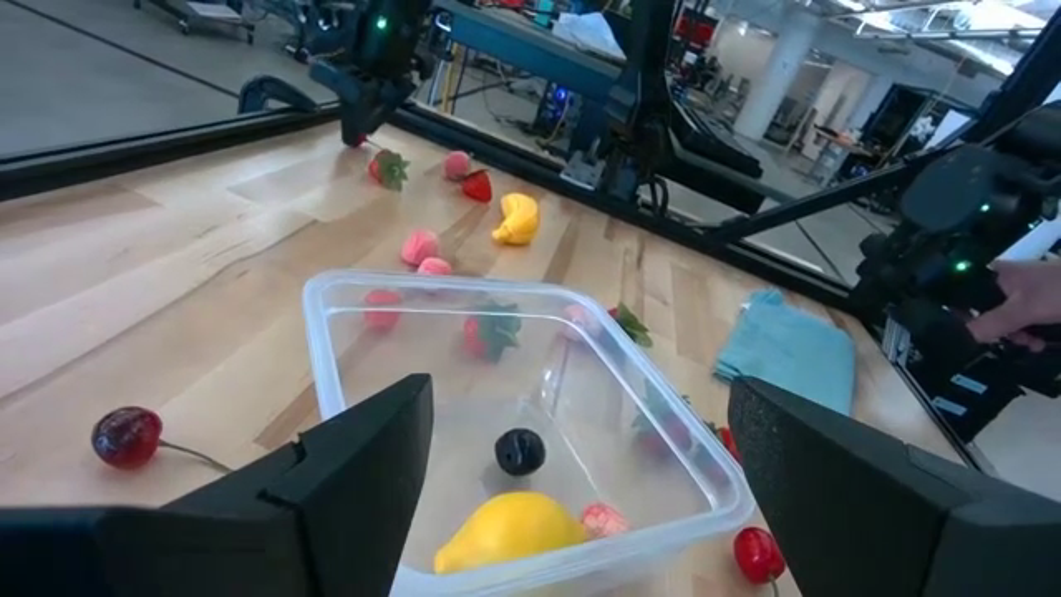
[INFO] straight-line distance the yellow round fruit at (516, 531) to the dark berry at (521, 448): 8.4 centimetres.
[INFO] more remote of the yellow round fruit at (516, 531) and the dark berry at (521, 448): The dark berry.
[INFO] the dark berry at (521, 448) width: 2.7 centimetres.
